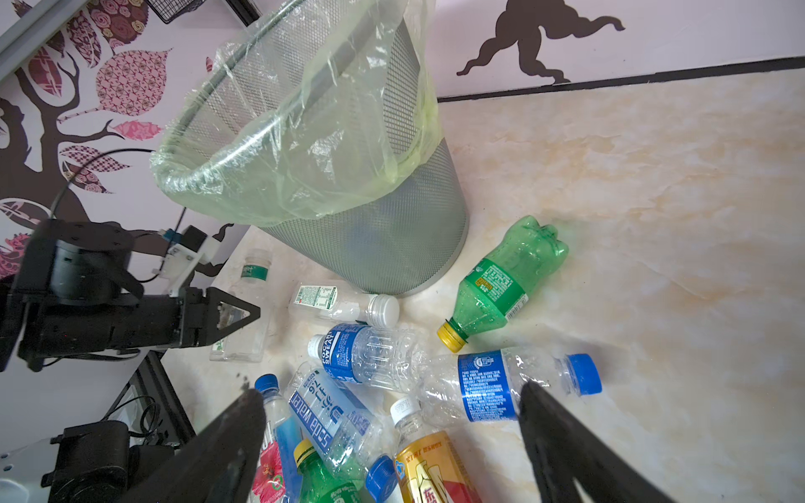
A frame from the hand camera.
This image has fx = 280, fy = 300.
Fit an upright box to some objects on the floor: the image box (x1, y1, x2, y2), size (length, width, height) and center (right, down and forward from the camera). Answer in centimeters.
- green plastic bottle: [437, 215, 568, 353], [15.5, 5.0, 6.0], [10.8, 4.1, 31.2] cm

